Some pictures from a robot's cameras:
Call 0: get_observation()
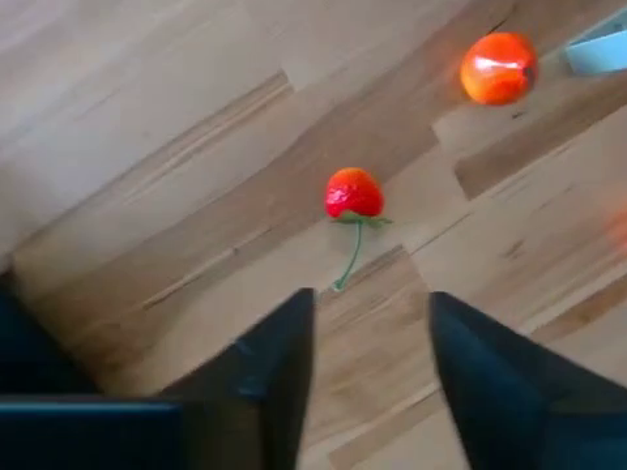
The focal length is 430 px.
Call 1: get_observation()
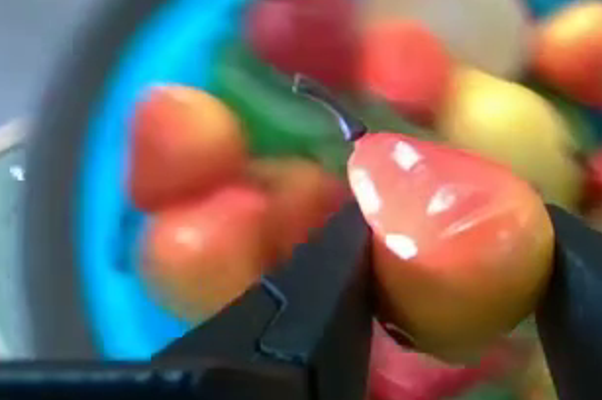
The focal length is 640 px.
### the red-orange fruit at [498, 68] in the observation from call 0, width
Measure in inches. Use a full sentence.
In reality, the red-orange fruit at [498, 68] in the observation from call 0 is 1.3 inches wide.

